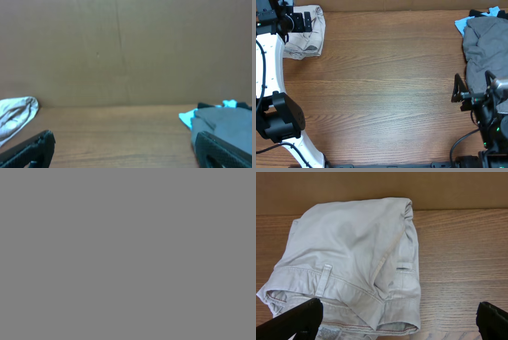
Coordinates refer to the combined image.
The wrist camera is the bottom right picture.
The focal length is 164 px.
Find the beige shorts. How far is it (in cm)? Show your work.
Location: (350, 260)
Edges: (271, 274), (419, 266)
Size in pixels = √((419 − 271)² + (274 − 266)²) = 148 px
Physical size ≈ 25.1 cm
Distance from the camera = focal length × physical size ÷ size in pixels = 164 × 25.1 ÷ 148 = 27.8 cm
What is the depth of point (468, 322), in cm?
29.6
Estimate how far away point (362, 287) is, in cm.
27.7
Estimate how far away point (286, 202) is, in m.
0.333
